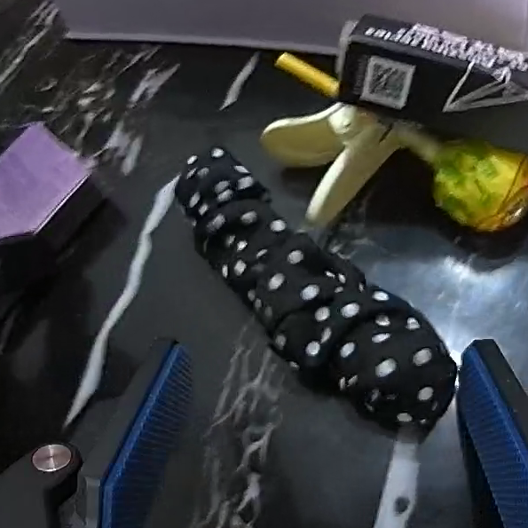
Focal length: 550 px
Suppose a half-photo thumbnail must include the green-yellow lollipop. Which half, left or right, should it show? right
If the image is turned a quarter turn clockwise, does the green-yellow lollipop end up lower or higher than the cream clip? lower
